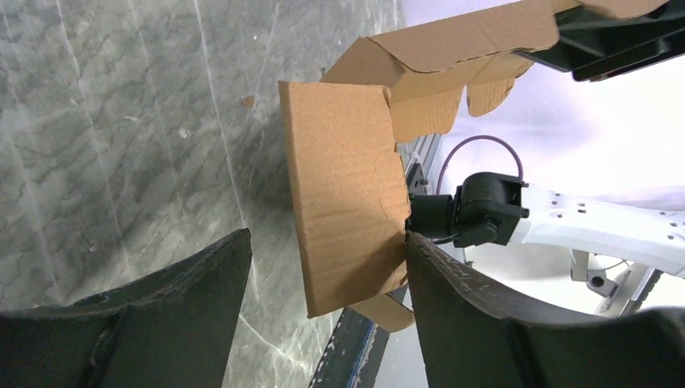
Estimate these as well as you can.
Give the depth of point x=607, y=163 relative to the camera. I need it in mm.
Approximately 635 mm.

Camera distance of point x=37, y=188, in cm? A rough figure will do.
Approximately 14 cm.

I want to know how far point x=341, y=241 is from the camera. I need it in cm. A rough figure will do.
Approximately 13 cm.

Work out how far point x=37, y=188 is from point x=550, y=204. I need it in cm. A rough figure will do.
Approximately 46 cm.

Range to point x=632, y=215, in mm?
Approximately 393 mm.

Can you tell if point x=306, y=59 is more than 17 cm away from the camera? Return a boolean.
True

